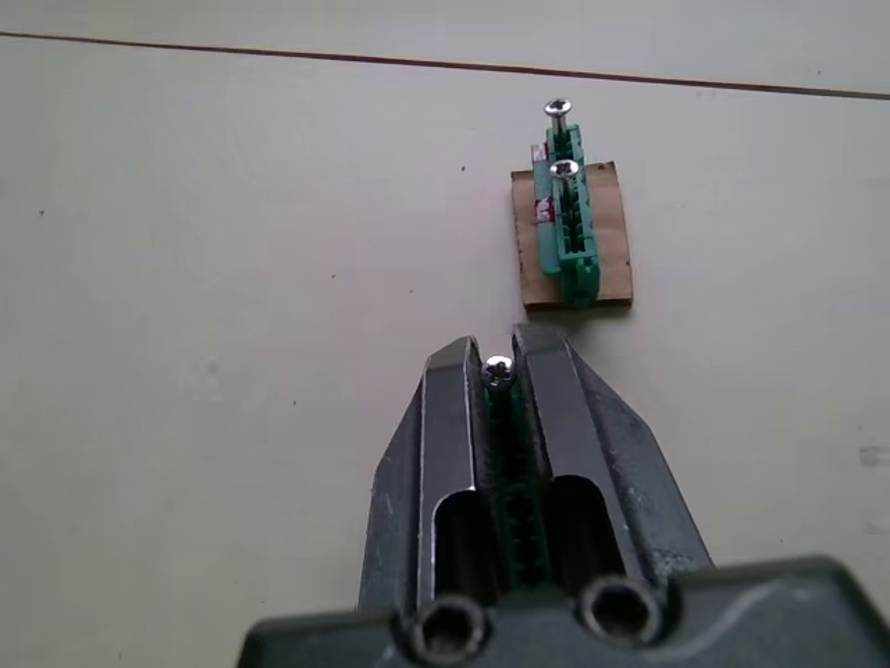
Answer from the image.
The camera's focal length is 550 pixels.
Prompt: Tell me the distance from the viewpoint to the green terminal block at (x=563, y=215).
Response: 12.3 cm

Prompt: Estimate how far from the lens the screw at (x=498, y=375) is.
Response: 9.7 cm

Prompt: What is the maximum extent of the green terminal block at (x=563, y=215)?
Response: 4.8 cm

